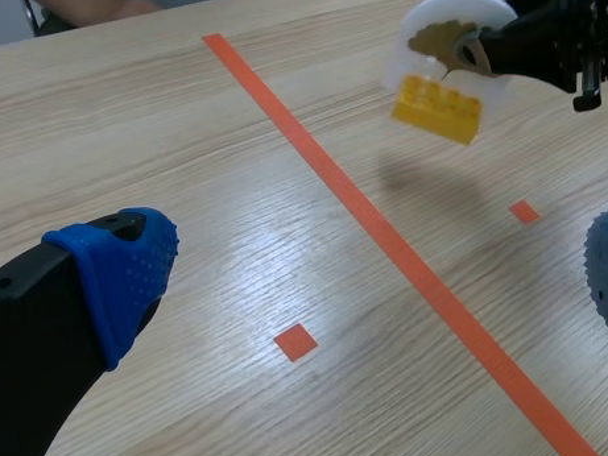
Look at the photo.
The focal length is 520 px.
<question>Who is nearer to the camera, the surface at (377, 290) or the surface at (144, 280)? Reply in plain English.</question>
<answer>The closer one is the surface at (144, 280).</answer>
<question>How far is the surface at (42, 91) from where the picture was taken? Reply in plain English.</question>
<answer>It's about 441 millimeters away.</answer>
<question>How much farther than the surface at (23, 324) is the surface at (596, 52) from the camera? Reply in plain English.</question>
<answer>The gap is 205 millimeters.</answer>
